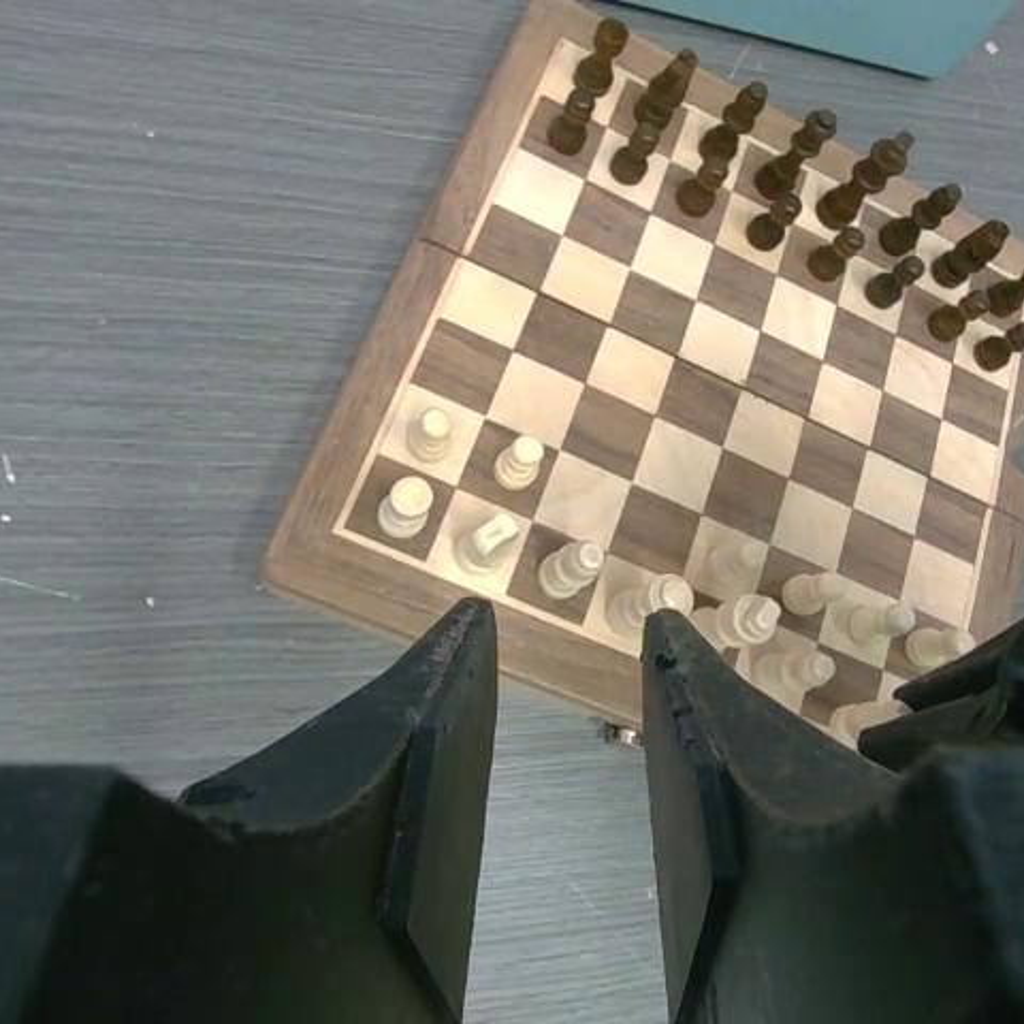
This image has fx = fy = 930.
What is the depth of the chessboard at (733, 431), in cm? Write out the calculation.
Physical size ≈ 28.8 cm
Edge pixels: (393, 283), (1021, 557)
Size in the image = √((1021 − 393)² + (557 − 283)²) = 685 px
Depth = focal length × physical size ÷ size in the image = 930 × 28.8 ÷ 685 = 39.1 cm
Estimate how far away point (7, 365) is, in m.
0.33
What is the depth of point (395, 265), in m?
0.38
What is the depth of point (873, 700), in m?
0.36
